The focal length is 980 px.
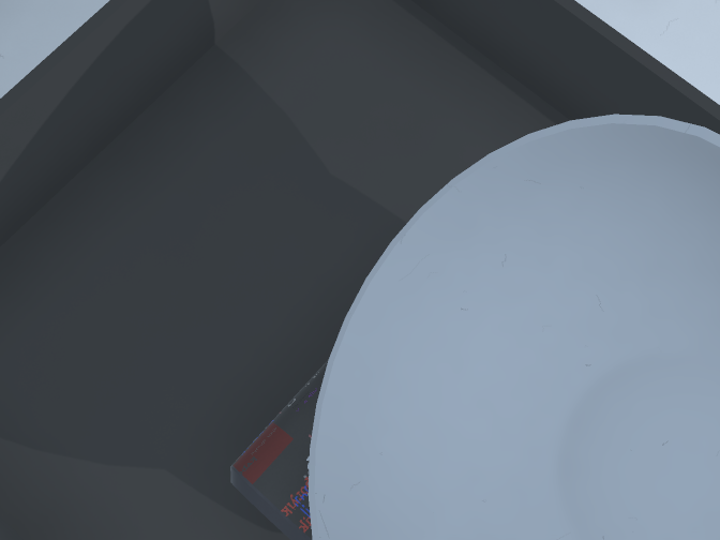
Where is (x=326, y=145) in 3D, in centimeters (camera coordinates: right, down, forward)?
(-1.5, -5.6, 44.4)

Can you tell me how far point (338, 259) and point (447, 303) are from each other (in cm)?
8.6

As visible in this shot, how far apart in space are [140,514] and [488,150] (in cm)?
21.6

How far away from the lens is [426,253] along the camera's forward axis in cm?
34.4

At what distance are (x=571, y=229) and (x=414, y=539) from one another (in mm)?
119

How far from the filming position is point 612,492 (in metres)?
0.323

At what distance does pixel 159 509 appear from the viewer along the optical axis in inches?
15.60

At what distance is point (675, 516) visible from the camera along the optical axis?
0.304 meters

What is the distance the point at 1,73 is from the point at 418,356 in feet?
0.822

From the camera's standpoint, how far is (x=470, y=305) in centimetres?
35.4

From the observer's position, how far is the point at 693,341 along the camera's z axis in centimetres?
32.0

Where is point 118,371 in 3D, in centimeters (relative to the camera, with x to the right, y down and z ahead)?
(-10.1, 4.3, 41.4)

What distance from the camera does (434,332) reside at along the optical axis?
0.355 meters

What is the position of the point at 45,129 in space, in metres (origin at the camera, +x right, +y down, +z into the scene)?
(-0.127, -0.057, 0.400)

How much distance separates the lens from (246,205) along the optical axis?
0.436 m

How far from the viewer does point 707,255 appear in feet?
1.011

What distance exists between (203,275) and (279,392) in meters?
0.062
